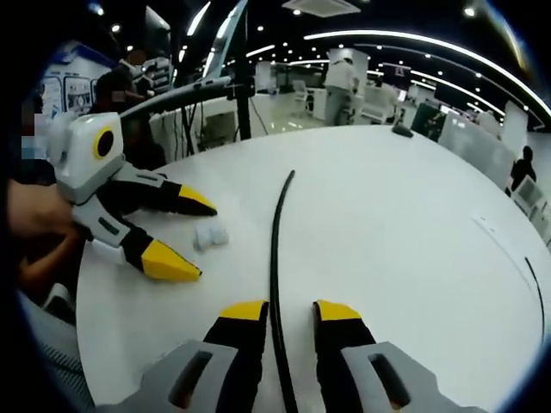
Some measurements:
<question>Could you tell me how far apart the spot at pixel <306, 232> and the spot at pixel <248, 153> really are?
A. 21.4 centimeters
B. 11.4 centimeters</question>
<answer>A. 21.4 centimeters</answer>
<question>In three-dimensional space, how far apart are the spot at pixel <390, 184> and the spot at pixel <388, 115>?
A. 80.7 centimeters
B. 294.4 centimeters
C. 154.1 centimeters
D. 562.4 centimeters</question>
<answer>B. 294.4 centimeters</answer>
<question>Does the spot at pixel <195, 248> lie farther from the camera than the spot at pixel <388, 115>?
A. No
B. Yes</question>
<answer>A. No</answer>
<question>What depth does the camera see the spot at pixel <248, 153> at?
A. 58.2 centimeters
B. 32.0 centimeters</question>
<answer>B. 32.0 centimeters</answer>
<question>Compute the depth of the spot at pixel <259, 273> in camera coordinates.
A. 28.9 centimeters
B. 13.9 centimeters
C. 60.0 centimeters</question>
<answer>B. 13.9 centimeters</answer>
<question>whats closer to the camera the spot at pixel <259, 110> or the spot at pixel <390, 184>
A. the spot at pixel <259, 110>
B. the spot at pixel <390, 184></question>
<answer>B. the spot at pixel <390, 184></answer>
